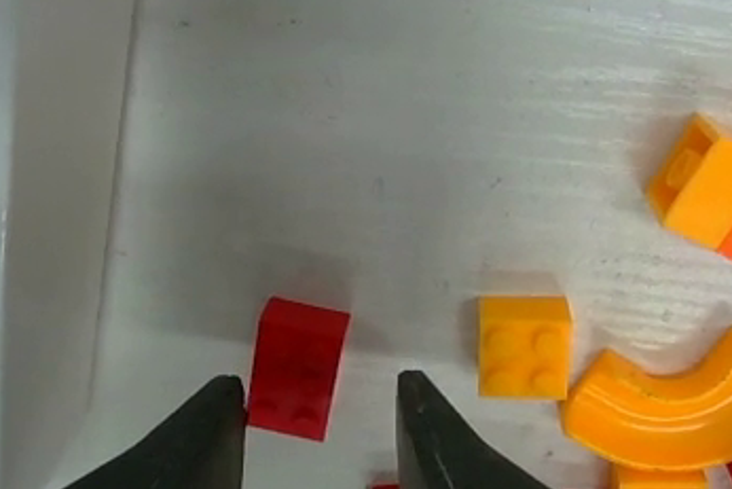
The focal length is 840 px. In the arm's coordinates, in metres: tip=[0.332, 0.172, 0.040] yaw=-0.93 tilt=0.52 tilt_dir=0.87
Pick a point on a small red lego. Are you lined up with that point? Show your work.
Small red lego: pixel (299, 339)
Spot straight below the gripper: (323, 380)
Gap right in the image ~ -0.005 m
Gap up in the image ~ 0.007 m
Image right, in the arm's axes = (cos(yaw), sin(yaw)) = (cos(-0.93), sin(-0.93)) = (0.598, -0.802)
Image up, in the arm's axes = (-sin(yaw), cos(yaw)) = (0.802, 0.598)
Move = gap right * image right + gap up * image up = -0.005 * (0.598, -0.802) + 0.007 * (0.802, 0.598) = (0.003, 0.008) m
New position = tip + move = (0.332, 0.172) + (0.003, 0.008) = (0.335, 0.180) m
Distance to move = sqrt(0.003**2 + 0.008**2) = 0.009 m
Lined up (within 0.02 m)? 0.009 < 0.02, so yes
